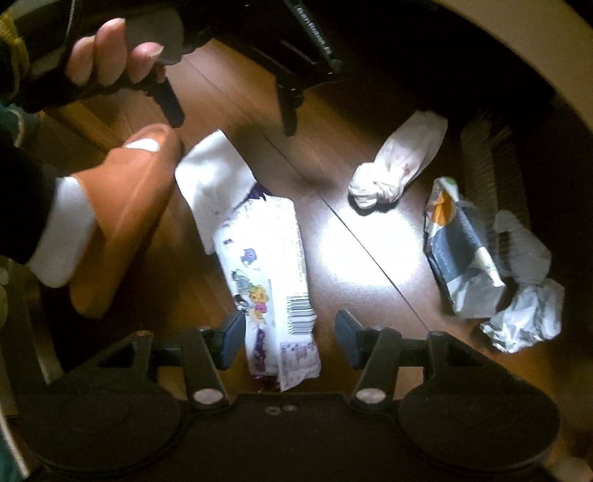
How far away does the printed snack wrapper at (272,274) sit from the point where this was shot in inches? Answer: Approximately 8.5 inches
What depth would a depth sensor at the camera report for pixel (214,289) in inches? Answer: Approximately 11.0 inches
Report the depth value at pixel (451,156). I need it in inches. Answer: Approximately 9.7 inches
